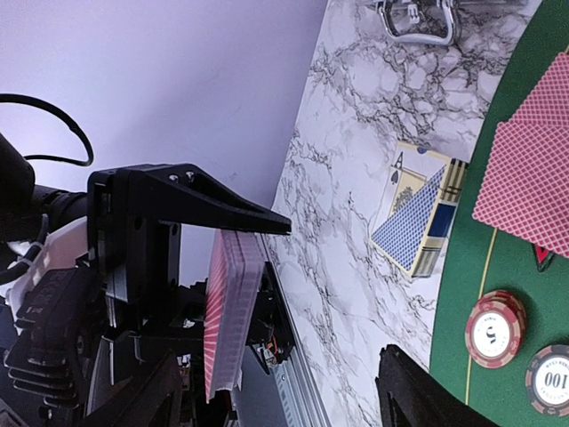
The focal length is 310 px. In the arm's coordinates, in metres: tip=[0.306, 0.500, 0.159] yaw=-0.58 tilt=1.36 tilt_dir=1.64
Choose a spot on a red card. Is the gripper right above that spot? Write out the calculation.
Red card: pixel (522, 200)
Going straight down, the gripper lands at: (280, 366)
Error right in the image ≈ 0.038 m
Error up in the image ≈ 0.066 m
Image right, in the arm's axes = (cos(yaw), sin(yaw)) = (cos(-0.58), sin(-0.58)) = (0.836, -0.548)
Image up, in the arm's axes = (-sin(yaw), cos(yaw)) = (0.548, 0.836)
Move = error right × image right + error up × image up = 0.038 × (0.836, -0.548) + 0.066 × (0.548, 0.836) = (0.068, 0.034) m
Target = tip + move = (0.306, 0.500) + (0.068, 0.034) = (0.374, 0.534) m
Length of the move = √(0.068² + 0.034²) = 0.076 m
Lined up (within 0.02 m)? 0.076 ≥ 0.02, so no
